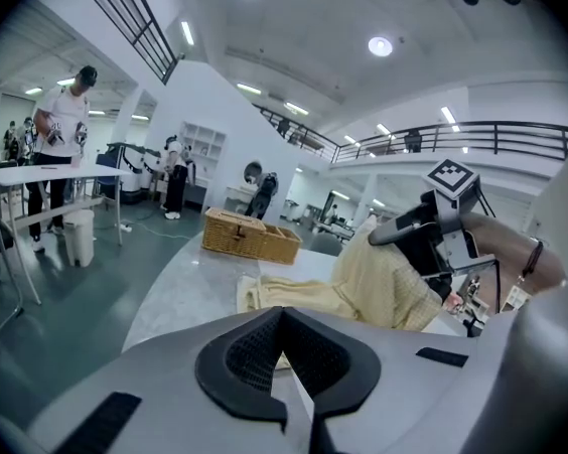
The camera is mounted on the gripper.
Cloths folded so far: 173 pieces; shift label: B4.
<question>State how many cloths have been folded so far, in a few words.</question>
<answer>173 pieces</answer>
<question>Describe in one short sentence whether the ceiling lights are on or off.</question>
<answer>The ceiling lights are on.</answer>
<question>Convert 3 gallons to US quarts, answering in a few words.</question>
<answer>12 quarts</answer>
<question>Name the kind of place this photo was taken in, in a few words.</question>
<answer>A large indoor workspace with a railed upper level</answer>
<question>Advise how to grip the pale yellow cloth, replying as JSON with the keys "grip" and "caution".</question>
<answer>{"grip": "pinch a loose edge or fold between the jaws", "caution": "lift slowly so the fabric does not slip or snag"}</answer>
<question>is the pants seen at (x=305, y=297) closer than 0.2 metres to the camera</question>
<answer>no</answer>
